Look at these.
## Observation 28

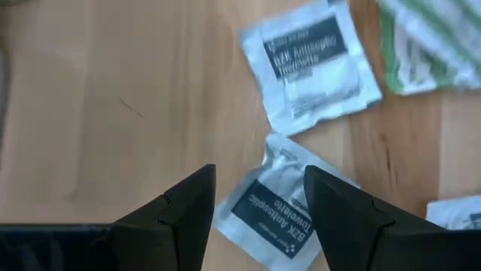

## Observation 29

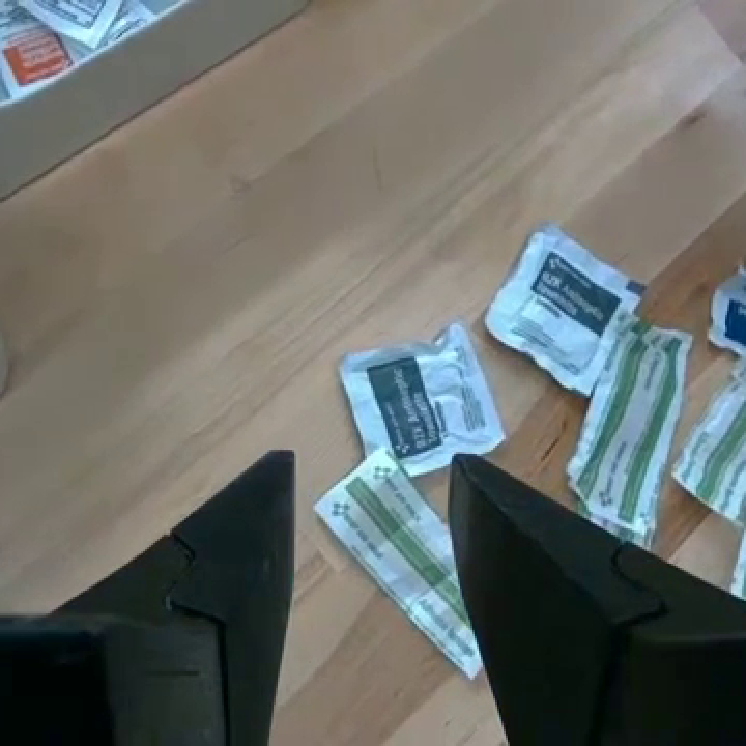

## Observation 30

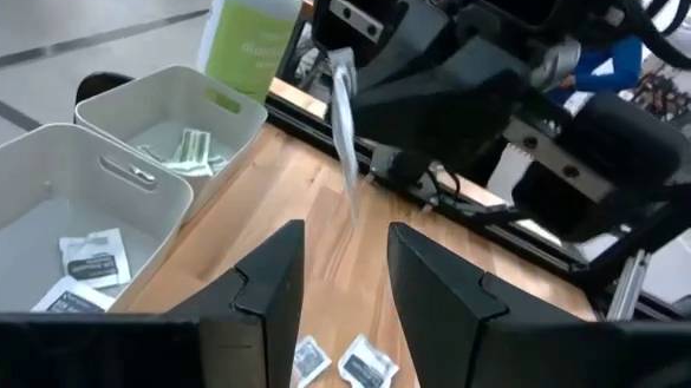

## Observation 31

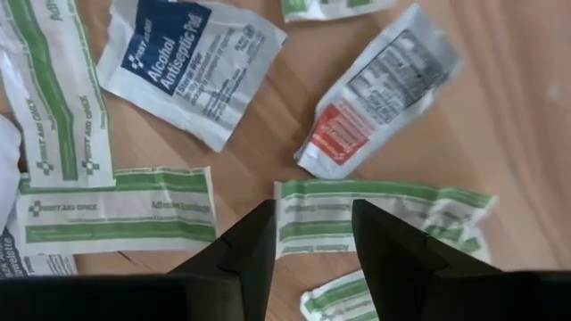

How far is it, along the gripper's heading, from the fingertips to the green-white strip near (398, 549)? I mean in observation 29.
11.3 centimetres.
